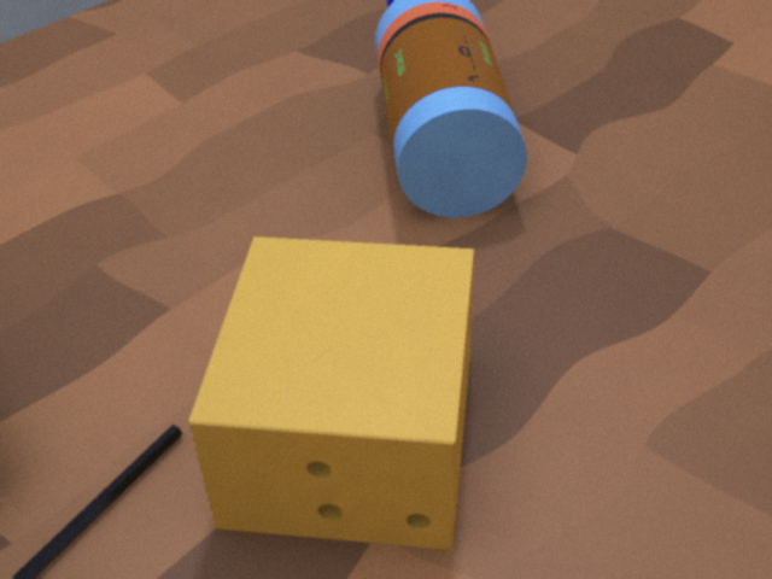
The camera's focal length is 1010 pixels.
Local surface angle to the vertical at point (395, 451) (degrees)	0
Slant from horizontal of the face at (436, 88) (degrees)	19
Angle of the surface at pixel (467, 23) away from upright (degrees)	60
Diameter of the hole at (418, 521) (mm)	6
